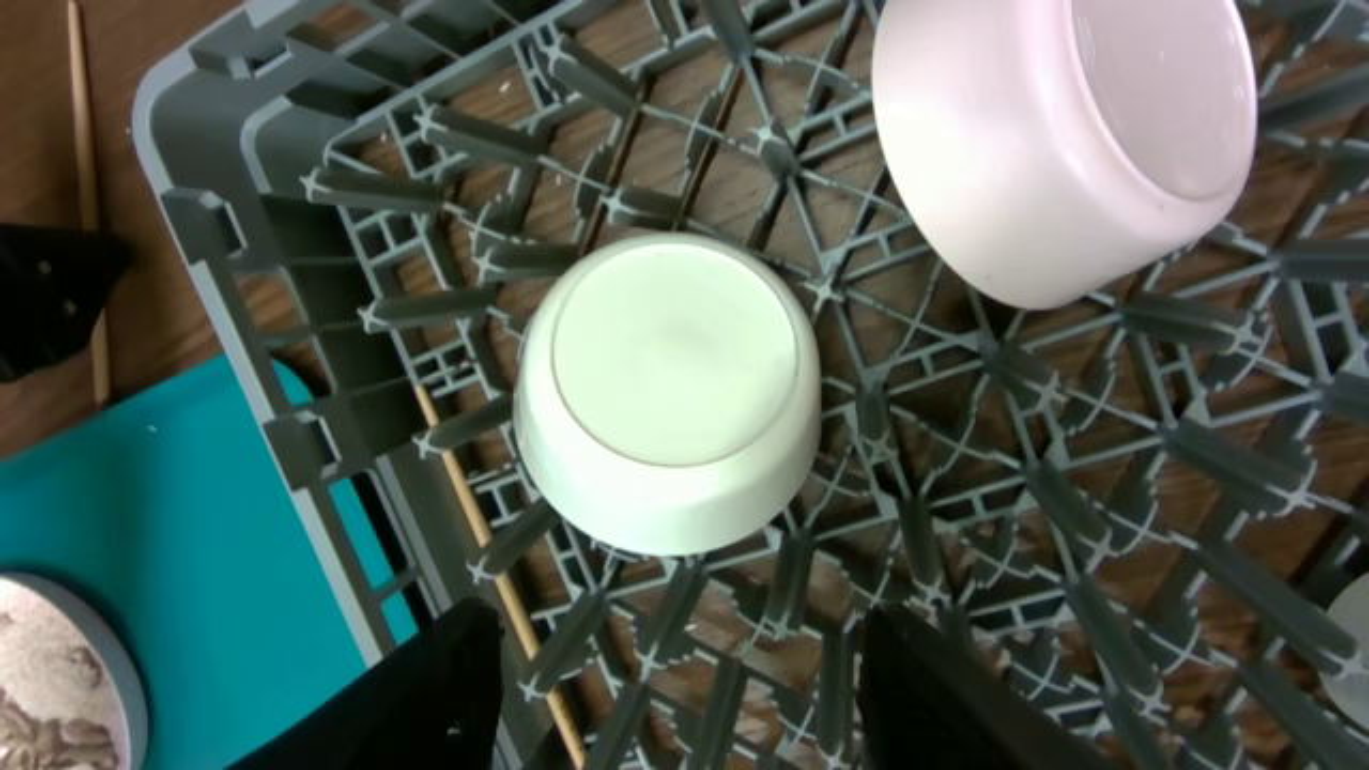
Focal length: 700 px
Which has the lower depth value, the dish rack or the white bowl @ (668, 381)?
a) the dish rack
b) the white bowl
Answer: b) the white bowl
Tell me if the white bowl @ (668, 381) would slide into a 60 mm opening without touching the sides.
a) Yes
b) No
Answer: b) No
